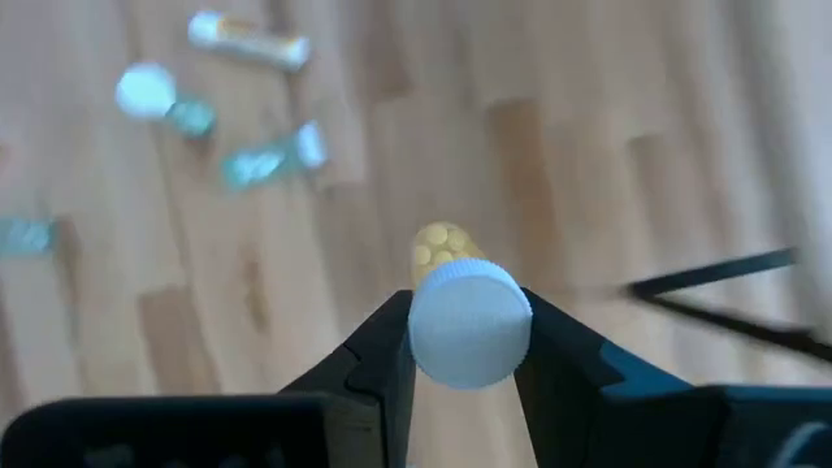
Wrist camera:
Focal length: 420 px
For a vector drawn from the yellowish vial near column 455, row 248 to the white-capped vial near column 217, row 33 in image coordinates, does its horizontal component point right or left? -> left
Tapping the white-capped vial near column 217, row 33 on its right edge sends it which way, toward the centre or away from the centre of the image? -> away from the centre
For an observer way out past the white-capped vial near column 217, row 33 and the white cap near column 469, row 323, facing the camera, which would be the foreground object, the white cap near column 469, row 323 or the white-capped vial near column 217, row 33? -> the white-capped vial
